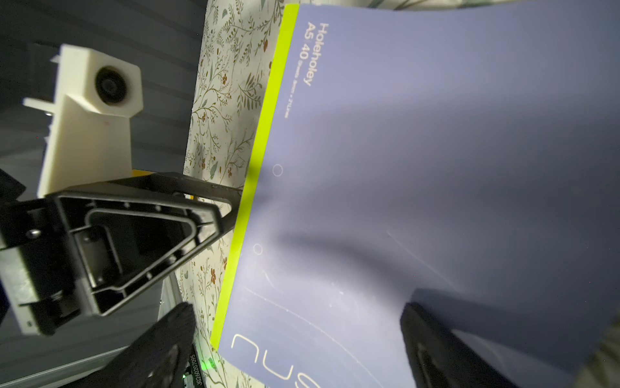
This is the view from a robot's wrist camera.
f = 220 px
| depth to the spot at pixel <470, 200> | 8 cm |
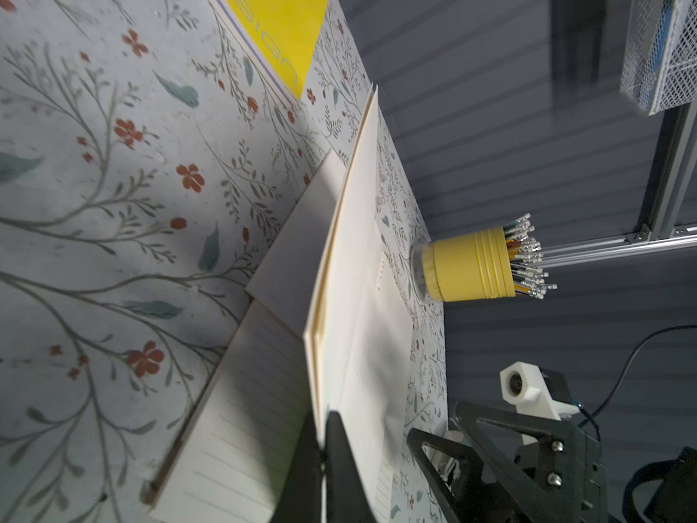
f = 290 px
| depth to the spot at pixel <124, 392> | 12 cm |
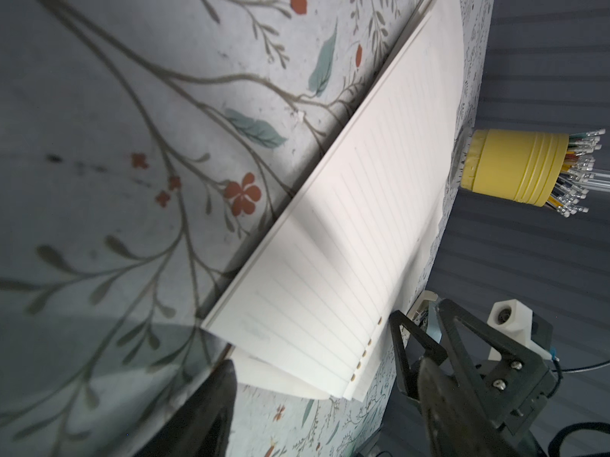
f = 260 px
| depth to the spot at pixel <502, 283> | 60 cm |
